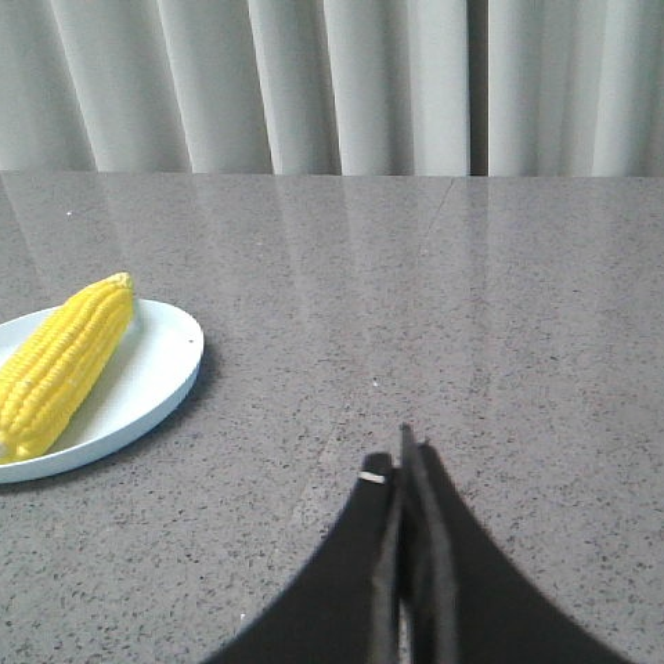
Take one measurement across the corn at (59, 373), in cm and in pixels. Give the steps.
Physical size: about 4.9 cm
Opposite edges: (25, 342), (84, 396)
Size in the image = sqrt((84 - 25)^2 + (396 - 342)^2) = 80 px
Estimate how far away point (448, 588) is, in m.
0.07
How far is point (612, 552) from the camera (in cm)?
31.1
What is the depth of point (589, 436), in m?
0.38
